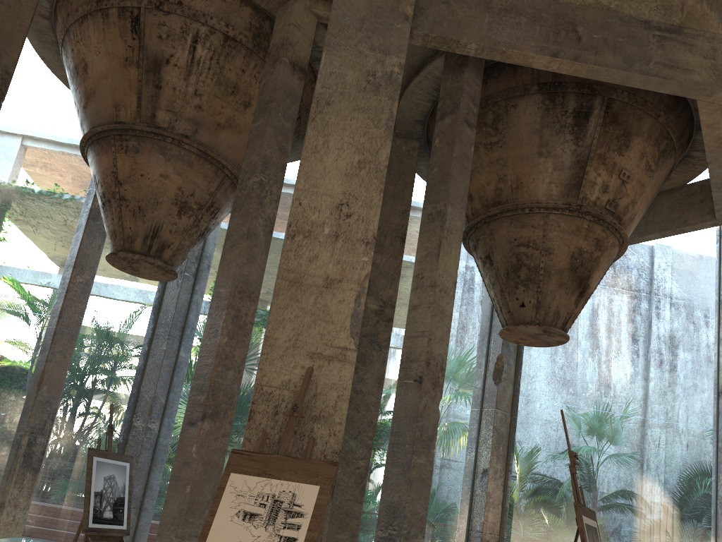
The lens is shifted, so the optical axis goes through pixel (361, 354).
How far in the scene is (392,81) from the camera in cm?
464

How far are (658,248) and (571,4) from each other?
50.2 m

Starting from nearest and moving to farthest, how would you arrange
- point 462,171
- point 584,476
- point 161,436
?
point 462,171, point 161,436, point 584,476

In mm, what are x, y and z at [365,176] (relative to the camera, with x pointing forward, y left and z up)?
(4436, -33, 1279)

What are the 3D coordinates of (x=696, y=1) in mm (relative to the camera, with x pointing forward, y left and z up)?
(6431, -3487, 3661)

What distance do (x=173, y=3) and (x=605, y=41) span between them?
436 centimetres

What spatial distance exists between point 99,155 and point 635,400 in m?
49.8

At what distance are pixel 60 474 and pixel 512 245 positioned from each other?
3412 centimetres

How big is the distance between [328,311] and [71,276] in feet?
19.1

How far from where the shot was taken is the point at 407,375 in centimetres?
572

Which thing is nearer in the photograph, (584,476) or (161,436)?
(161,436)

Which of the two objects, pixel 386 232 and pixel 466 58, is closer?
pixel 466 58

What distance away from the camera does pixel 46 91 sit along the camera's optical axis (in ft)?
70.5

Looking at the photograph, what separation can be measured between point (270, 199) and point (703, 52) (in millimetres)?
4432

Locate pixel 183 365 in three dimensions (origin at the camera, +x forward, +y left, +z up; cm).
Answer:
(3437, 983, -61)

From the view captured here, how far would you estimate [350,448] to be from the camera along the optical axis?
304 inches

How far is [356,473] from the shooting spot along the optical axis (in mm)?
7726

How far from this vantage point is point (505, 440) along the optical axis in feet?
32.1

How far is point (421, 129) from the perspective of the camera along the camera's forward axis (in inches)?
326

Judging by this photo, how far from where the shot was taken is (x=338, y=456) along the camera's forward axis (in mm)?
3949

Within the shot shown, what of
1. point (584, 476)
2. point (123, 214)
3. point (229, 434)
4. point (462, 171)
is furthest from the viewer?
point (584, 476)

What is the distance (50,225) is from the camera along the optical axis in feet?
138

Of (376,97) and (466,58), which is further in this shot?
(466,58)
